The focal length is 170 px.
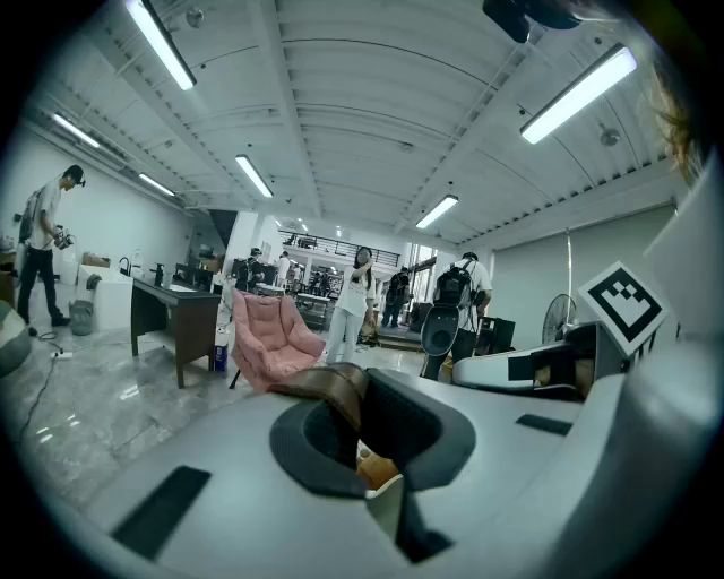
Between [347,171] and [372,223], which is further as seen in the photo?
[372,223]

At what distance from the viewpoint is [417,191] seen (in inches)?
98.35

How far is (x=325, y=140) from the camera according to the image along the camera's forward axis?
1.742 meters

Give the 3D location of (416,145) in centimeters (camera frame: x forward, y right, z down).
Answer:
(159.2, 62.2, -166.6)

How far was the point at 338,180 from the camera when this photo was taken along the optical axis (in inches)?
102.25

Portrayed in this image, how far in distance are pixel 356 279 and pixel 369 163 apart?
65.93 inches

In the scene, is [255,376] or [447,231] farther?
[447,231]

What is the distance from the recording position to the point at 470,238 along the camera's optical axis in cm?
366.3

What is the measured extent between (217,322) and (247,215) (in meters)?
3.021

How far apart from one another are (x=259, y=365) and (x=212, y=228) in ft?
17.699

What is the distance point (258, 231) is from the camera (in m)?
3.726

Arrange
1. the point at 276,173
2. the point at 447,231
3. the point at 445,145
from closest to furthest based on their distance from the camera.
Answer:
1. the point at 445,145
2. the point at 276,173
3. the point at 447,231

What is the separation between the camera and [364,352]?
2.999 meters

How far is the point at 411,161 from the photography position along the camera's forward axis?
187.5 centimetres

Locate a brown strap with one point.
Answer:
[334, 391]

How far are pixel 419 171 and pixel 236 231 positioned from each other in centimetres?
450.9

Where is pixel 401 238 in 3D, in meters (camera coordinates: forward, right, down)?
(4.080, 0.934, -1.244)

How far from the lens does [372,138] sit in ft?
5.323
